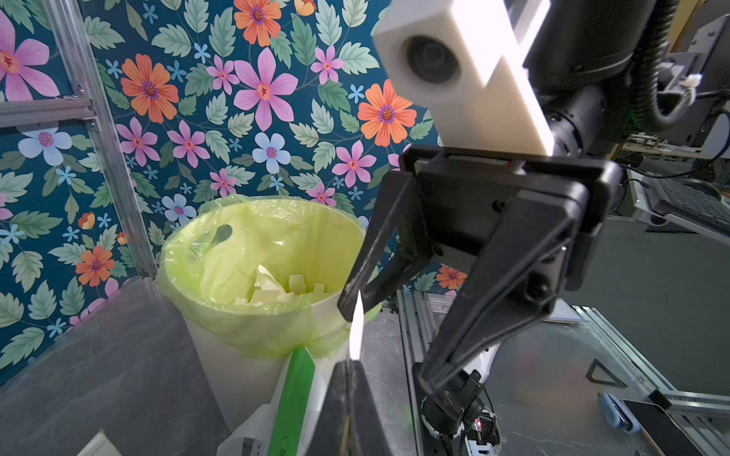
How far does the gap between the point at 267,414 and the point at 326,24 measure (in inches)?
22.04

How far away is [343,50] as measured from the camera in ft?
1.582

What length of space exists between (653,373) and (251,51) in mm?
1119

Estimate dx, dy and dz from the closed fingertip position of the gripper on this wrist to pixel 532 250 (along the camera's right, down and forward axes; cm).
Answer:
(6.7, -4.3, 0.1)

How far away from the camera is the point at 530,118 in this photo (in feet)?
0.356

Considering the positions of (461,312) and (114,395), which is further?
(114,395)

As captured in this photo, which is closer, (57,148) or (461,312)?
(461,312)

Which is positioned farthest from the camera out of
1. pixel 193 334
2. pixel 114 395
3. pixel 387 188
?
pixel 114 395

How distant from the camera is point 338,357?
0.296m

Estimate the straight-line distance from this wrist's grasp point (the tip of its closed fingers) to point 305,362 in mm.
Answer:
185

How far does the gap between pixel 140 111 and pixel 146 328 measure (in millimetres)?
443

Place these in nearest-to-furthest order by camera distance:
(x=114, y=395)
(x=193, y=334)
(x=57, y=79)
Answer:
1. (x=193, y=334)
2. (x=114, y=395)
3. (x=57, y=79)

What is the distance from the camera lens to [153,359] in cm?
50.7

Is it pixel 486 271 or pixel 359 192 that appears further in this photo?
pixel 359 192

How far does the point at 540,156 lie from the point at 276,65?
1.712 feet

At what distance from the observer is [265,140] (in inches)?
22.22

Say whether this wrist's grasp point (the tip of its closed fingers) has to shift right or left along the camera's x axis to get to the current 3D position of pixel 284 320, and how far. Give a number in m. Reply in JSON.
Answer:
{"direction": "left", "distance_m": 0.066}

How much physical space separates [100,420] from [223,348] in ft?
1.152

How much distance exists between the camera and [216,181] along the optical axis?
0.613m

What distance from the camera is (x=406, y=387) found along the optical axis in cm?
51.3

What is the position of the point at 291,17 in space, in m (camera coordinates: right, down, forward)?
(-0.110, -0.360, 0.461)

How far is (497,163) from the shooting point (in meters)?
0.123

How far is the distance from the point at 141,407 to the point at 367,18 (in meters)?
0.747

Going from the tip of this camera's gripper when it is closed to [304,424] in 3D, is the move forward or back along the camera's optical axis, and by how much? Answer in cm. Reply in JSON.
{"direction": "forward", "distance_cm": 12.7}

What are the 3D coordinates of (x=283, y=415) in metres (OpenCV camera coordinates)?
(-0.058, 0.147, 0.216)

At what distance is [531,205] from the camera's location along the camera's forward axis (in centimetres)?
10.1

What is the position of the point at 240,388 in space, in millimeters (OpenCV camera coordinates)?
(-134, 177, 305)
